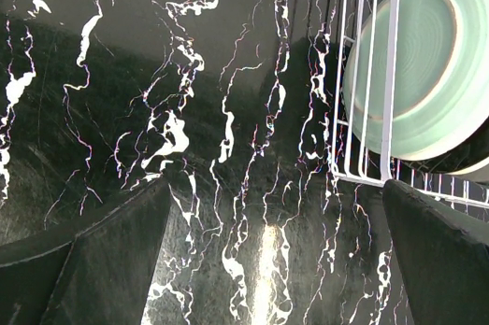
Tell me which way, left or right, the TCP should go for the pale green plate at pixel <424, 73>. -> Right
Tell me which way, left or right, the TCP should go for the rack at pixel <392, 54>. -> Right
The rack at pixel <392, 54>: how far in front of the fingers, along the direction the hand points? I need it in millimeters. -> Approximately 205 mm
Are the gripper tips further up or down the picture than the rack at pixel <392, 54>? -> Down
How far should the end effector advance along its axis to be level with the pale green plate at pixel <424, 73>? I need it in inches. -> Approximately 7.0 in
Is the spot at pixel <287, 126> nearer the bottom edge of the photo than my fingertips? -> No
